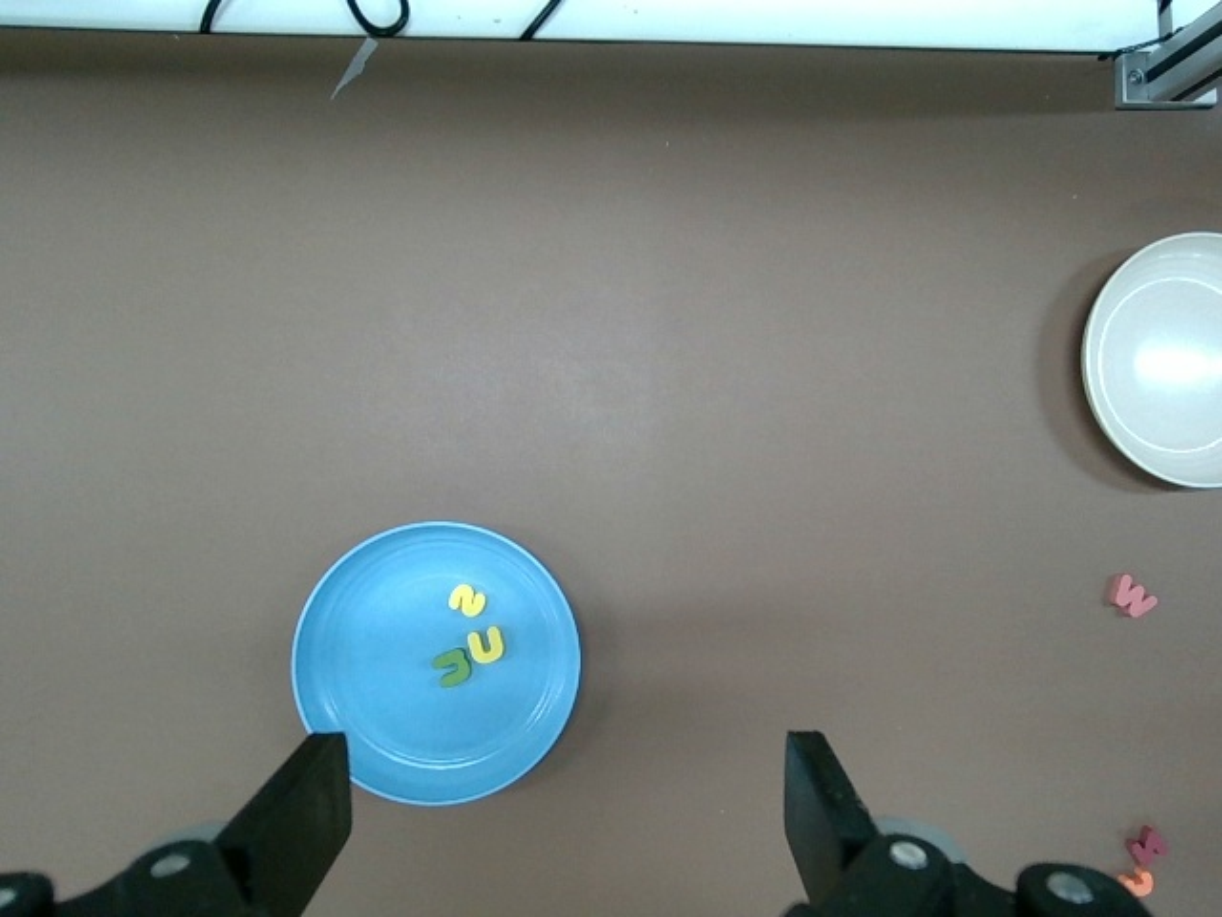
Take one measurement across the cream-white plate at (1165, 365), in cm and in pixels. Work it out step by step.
Real span ≈ 17.8 cm
Edges: (1151, 243), (1151, 474)
Span in pixels = 474 - 243 = 231 px
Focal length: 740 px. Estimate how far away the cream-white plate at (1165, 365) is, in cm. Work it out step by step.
Depth = focal length · real span / span in pixels = 740 · 17.8 / 231 = 57.0 cm
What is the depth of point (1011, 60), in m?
0.58
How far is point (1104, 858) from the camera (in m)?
0.58
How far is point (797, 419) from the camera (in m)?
0.56
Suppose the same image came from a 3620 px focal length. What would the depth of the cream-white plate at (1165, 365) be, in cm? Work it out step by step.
Depth = focal length · real span / span in pixels = 3620 · 17.8 / 231 = 278.9 cm
